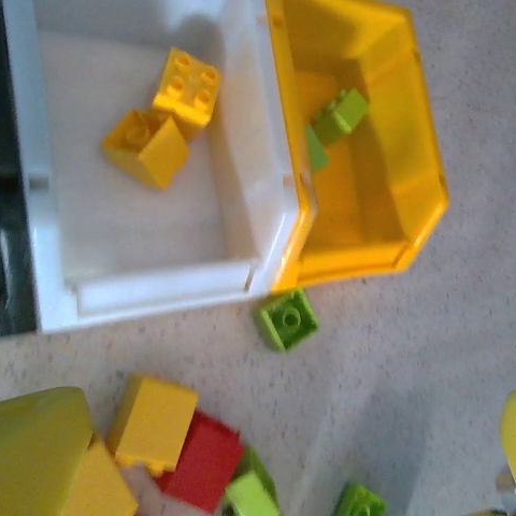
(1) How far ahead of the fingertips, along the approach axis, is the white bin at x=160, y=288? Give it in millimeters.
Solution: 114 mm
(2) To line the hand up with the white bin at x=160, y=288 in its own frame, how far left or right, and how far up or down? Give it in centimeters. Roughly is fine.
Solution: 7 cm to the left, then 4 cm down
